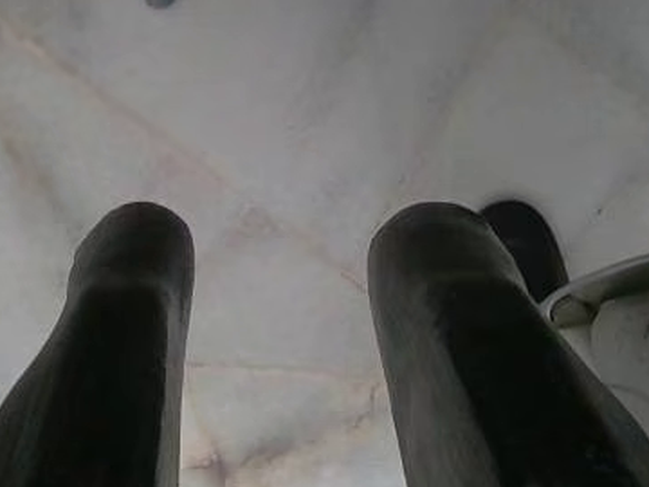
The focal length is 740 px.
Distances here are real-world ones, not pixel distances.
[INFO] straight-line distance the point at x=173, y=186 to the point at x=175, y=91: 82 millimetres
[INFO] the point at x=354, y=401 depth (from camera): 625 millimetres
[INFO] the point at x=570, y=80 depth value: 584 millimetres
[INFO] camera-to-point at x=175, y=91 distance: 618 millimetres
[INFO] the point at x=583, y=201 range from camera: 590 millimetres
